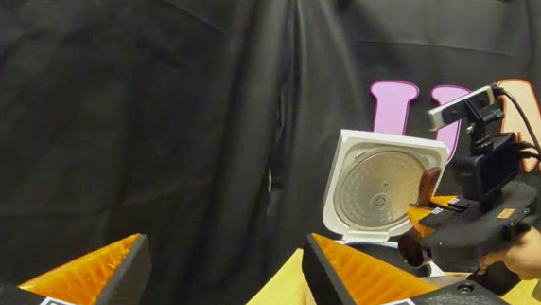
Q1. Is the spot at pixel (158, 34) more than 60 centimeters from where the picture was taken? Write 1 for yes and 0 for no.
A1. 0

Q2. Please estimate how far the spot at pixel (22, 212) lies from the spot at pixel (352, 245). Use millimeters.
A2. About 559 millimeters

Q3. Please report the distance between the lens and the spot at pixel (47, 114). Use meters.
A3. About 0.295 meters

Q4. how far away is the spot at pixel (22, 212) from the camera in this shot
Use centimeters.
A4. About 28.3 centimeters

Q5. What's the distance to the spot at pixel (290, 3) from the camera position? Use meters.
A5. About 0.911 meters

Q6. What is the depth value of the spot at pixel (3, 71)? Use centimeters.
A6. About 22.7 centimeters

